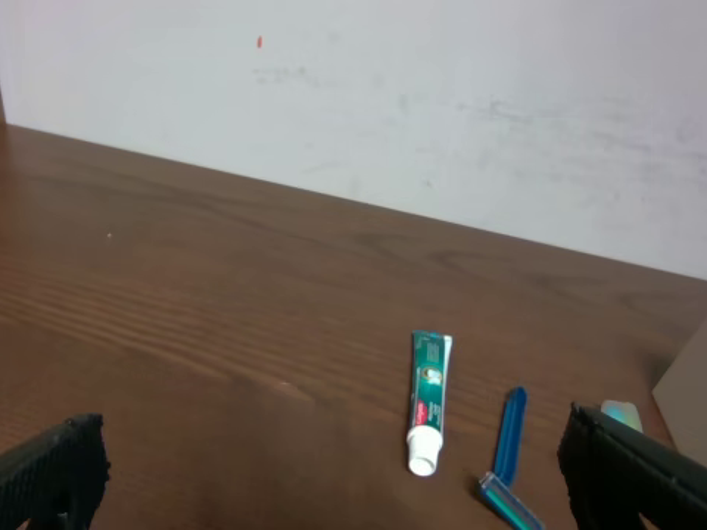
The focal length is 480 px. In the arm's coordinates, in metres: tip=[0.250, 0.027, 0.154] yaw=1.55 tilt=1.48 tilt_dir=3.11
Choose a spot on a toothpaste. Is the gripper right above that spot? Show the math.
Toothpaste: pixel (429, 401)
Going straight down, the gripper lands: below the image
Error right in the image ≈ 0.097 m
Error up in the image ≈ 0.159 m
Image right, in the arm's axes = (cos(yaw), sin(yaw)) = (cos(1.55), sin(1.55)) = (0.021, 1.000)
Image up, in the arm's axes = (-sin(yaw), cos(yaw)) = (-1.000, 0.021)
Move = error right × image right + error up × image up = 0.097 × (0.021, 1.000) + 0.159 × (-1.000, 0.021) = (-0.157, 0.100) m
New position = tip + move = (0.250, 0.027) + (-0.157, 0.100) = (0.093, 0.127) m
Distance to move = √((-0.157)² + 0.100²) = 0.186 m
Lined up (within 0.02 m)? 0.186 ≥ 0.02, so no
